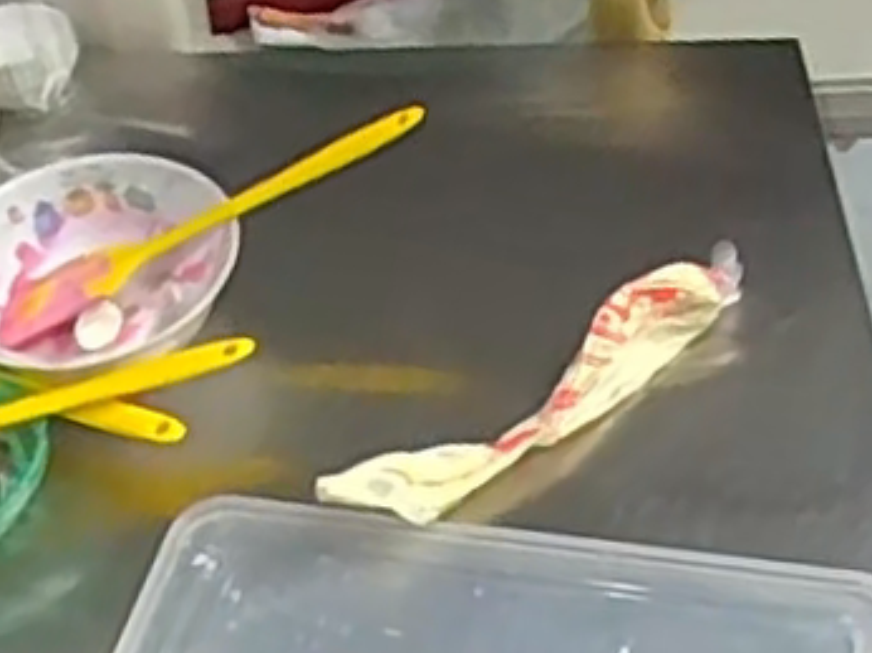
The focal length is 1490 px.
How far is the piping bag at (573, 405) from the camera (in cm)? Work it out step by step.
Opposite edges: (327, 504), (734, 247)
Physical size ~ 20.9 cm
Apparent size = sqrt((734 - 327)**2 + (504 - 247)**2) = 481 px
Depth = focal length * physical size / apparent size = 1490 * 20.9 / 481 = 64.7 cm
